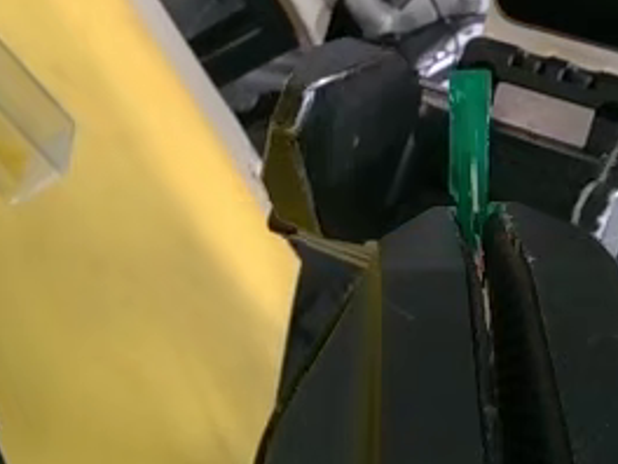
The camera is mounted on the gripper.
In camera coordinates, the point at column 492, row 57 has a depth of 19 centimetres.
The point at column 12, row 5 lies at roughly 44 centimetres from the camera.
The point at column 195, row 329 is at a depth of 44 centimetres.
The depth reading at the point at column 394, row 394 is 6 centimetres.
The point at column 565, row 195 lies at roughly 17 centimetres from the camera.
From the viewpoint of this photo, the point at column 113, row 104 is 49 centimetres away.
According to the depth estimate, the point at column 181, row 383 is 40 centimetres from the camera.
